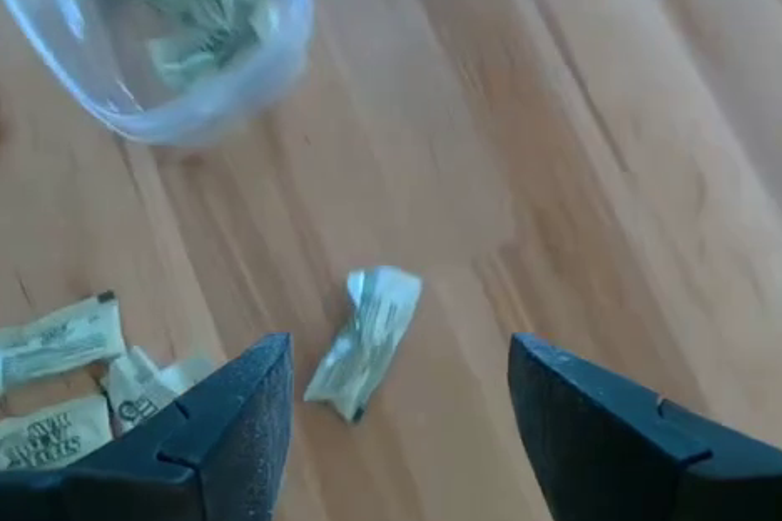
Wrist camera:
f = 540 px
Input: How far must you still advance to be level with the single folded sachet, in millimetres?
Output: 90 mm
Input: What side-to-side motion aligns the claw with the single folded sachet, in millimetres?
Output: Left: 7 mm
